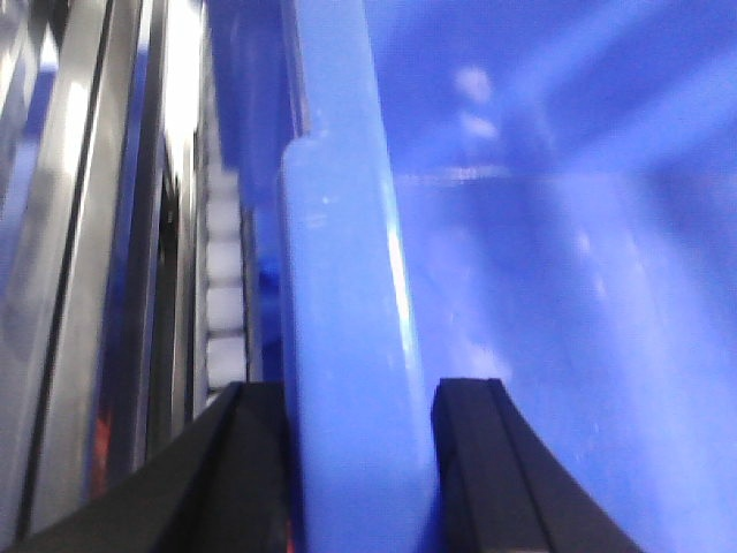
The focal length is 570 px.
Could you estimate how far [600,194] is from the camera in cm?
33.8

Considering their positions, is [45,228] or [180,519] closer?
[180,519]

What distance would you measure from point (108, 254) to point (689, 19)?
0.33m

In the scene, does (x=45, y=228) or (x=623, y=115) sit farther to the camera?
(x=45, y=228)

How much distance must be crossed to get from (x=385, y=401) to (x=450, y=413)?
1.2cm

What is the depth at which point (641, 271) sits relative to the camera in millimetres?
320

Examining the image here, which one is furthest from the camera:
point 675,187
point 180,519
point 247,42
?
point 675,187

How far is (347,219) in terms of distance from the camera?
10.4 cm

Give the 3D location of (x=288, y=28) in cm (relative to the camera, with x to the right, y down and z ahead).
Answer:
(-1.5, -5.3, 13.4)

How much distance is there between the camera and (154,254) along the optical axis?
0.37m

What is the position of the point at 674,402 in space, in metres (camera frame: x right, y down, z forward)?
(0.162, 0.075, 0.289)

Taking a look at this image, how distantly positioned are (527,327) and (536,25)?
14.5 centimetres

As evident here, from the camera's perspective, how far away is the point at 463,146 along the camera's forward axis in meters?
0.31

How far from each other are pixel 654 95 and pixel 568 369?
0.473ft

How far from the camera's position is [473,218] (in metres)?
0.32

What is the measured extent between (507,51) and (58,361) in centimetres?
27.7

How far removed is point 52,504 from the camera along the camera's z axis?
0.893 feet

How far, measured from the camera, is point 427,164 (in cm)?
31.8

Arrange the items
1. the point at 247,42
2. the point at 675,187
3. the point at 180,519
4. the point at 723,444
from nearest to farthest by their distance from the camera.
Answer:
the point at 180,519, the point at 247,42, the point at 723,444, the point at 675,187

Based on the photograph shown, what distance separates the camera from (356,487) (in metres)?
0.08

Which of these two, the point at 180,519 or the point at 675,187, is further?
the point at 675,187

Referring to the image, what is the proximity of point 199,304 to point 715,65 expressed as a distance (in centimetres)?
30.7

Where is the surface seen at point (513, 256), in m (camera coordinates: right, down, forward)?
(0.087, 0.002, 0.310)
